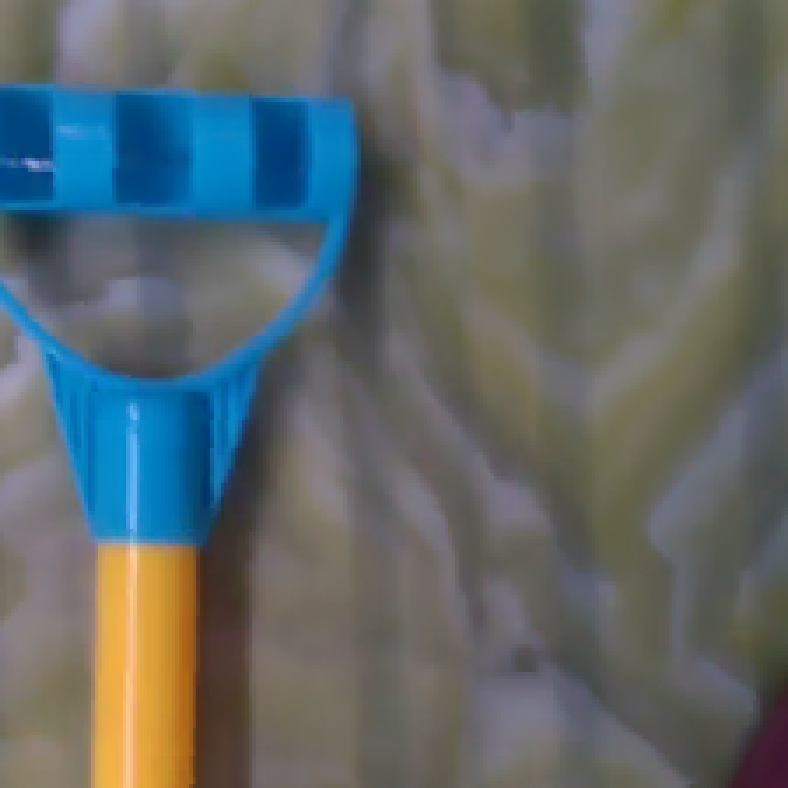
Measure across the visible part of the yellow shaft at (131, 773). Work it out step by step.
Real size ≈ 1.8 cm
Edges: (91, 773), (189, 775)
Size in the image = √((189 - 91)² + (775 - 773)²) = 98 px
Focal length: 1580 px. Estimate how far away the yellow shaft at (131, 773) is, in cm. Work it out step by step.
Depth = focal length · real size / size in the image = 1580 · 1.8 / 98 = 29.0 cm
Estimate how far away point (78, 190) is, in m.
0.294
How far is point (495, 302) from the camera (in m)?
0.313
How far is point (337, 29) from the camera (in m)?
0.314
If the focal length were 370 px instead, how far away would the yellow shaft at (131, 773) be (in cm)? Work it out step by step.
Depth = focal length · real size / size in the image = 370 · 1.8 / 98 = 6.8 cm
